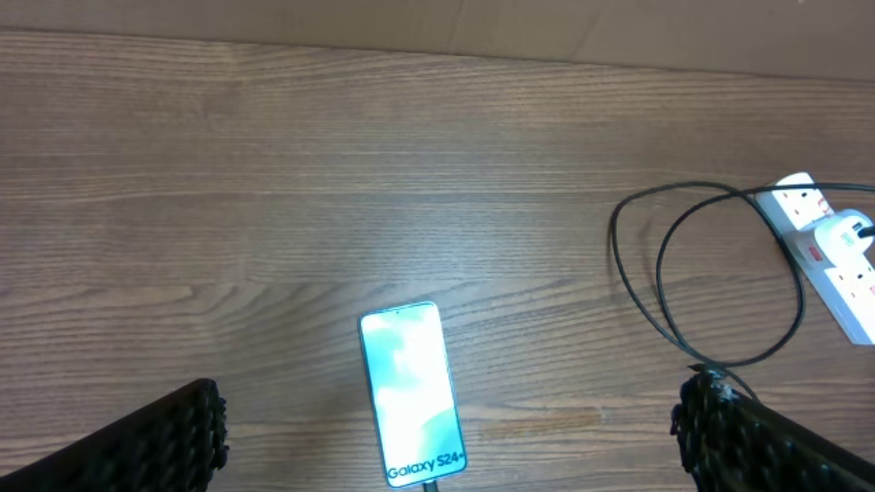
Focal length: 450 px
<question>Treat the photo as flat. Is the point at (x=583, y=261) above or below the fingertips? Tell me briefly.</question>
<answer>In the photo, the point at (x=583, y=261) is above the fingertips.</answer>
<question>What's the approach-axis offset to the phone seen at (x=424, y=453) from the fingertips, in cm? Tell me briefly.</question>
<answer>About 20.9 centimeters.</answer>
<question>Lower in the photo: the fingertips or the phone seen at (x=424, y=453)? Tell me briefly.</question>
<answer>In the photo, the phone seen at (x=424, y=453) appears lower than the fingertips.</answer>
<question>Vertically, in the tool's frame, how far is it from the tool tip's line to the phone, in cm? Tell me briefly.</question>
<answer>Should be 27.5 centimeters down.</answer>
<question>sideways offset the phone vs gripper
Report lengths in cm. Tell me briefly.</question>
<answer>About 1.2 centimeters to the left, I think.</answer>
